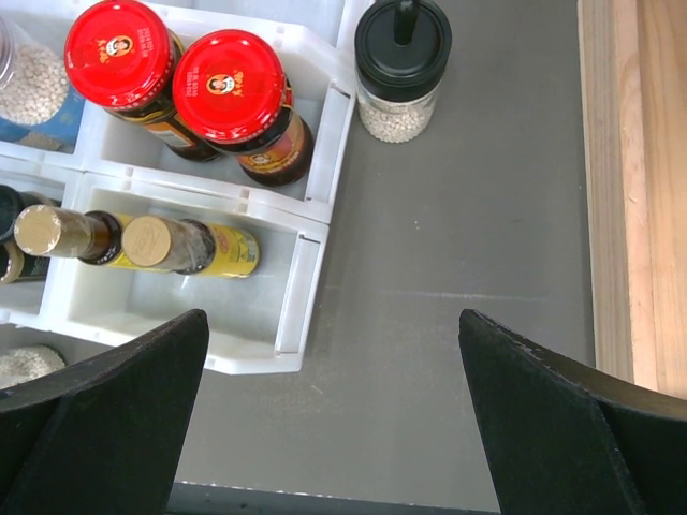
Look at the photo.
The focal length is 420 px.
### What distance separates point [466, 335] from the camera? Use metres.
Looks like 0.142 m.

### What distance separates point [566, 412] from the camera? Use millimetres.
Looks like 80 mm.

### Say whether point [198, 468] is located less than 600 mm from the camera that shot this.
Yes

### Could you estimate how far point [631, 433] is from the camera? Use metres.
It's about 0.062 m away.

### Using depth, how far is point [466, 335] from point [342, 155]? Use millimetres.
Estimated: 229 mm.

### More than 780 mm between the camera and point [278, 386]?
No

